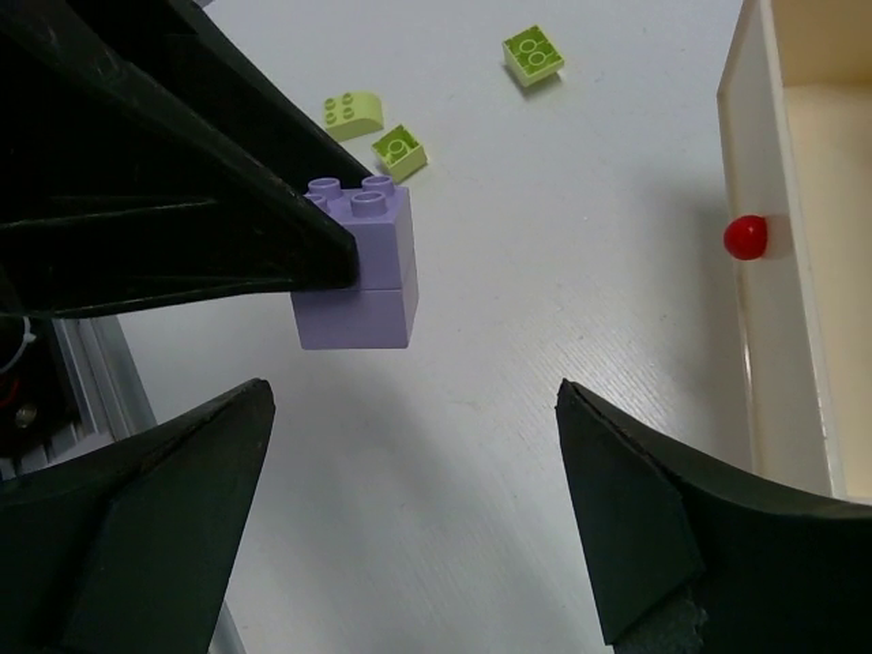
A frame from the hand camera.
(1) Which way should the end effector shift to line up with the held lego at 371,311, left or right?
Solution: Left
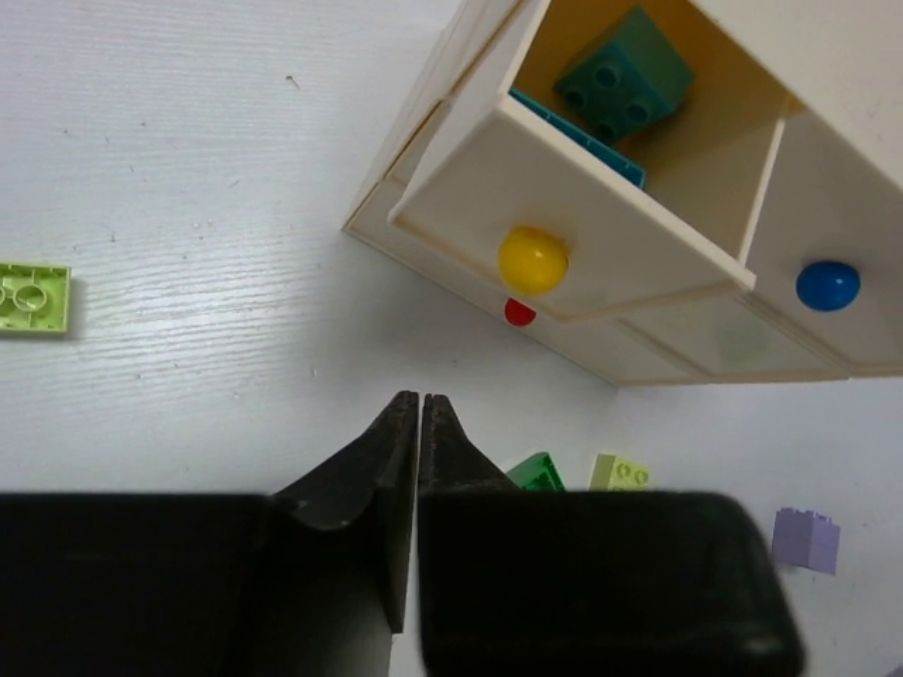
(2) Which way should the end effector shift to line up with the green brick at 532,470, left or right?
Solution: Right
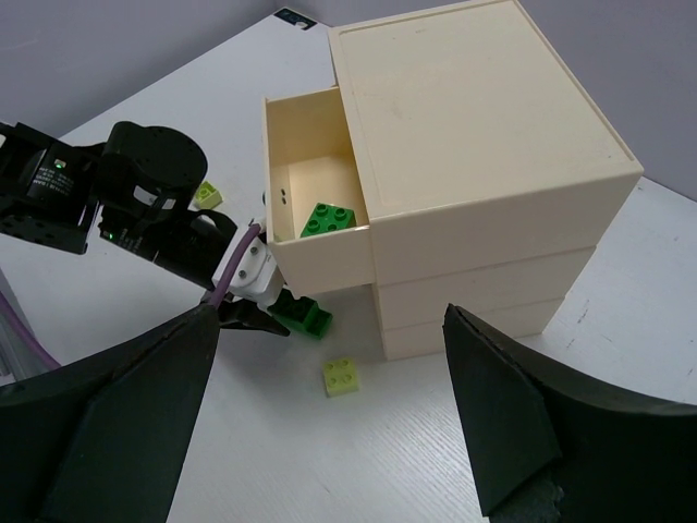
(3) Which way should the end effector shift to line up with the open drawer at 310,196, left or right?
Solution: Left
